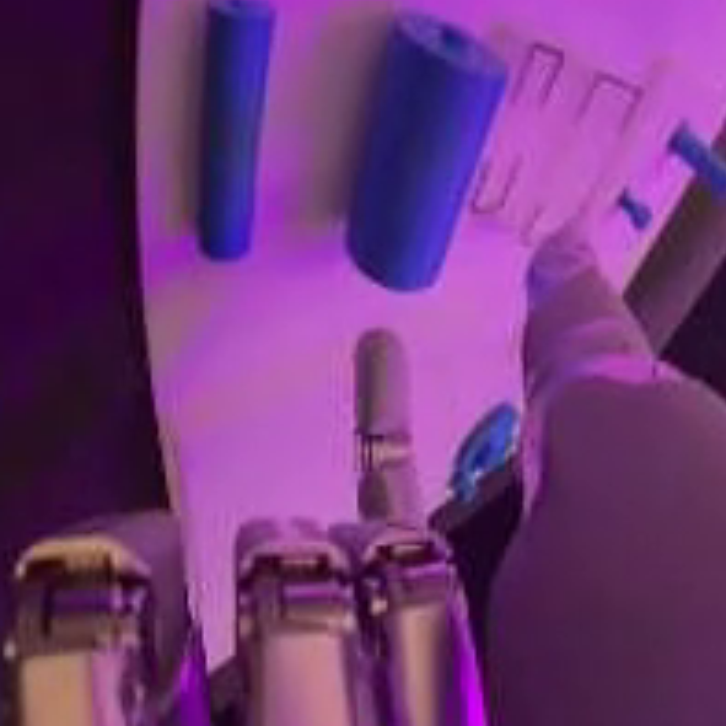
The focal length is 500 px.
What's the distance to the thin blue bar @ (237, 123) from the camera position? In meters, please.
0.104
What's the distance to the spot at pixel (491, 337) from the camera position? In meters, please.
0.285
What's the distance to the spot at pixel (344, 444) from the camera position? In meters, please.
0.247
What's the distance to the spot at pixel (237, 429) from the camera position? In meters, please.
0.190
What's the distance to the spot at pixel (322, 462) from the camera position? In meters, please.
0.244
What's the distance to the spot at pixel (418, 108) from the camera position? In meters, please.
0.124
